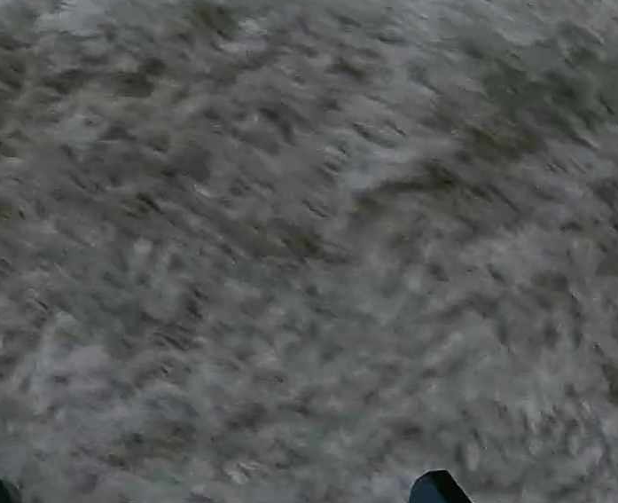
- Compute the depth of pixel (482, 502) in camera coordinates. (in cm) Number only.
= 10
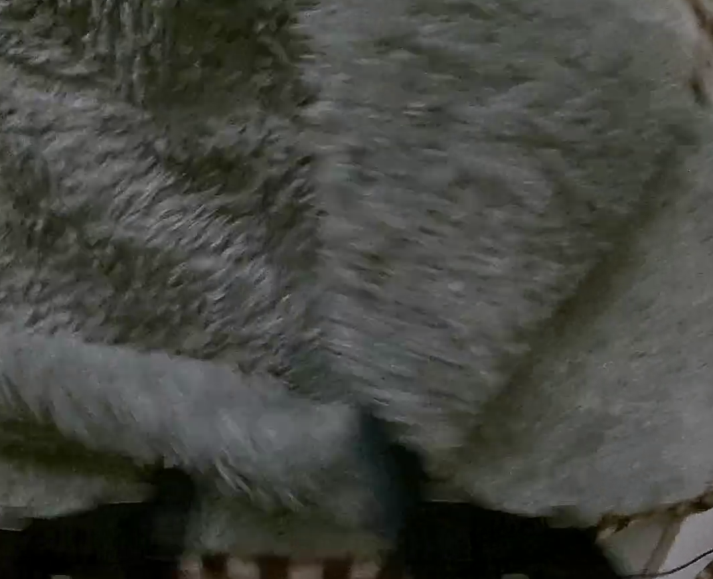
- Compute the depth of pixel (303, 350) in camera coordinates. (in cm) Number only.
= 9
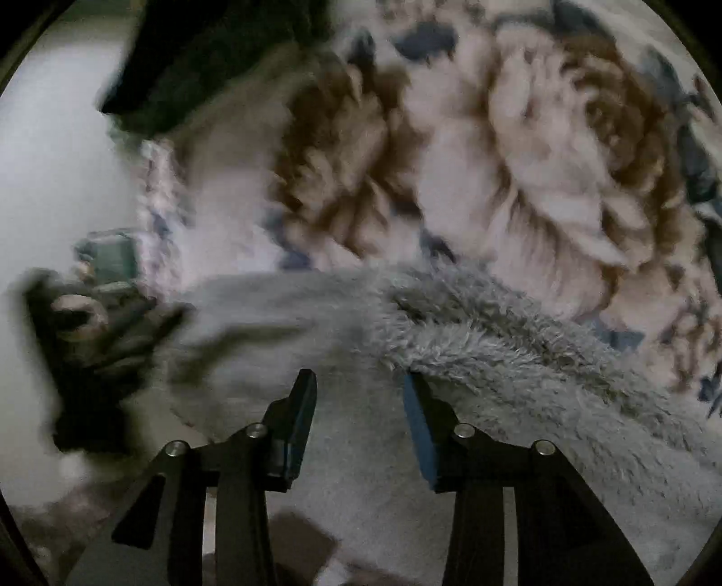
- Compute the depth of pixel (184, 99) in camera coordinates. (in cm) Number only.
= 15
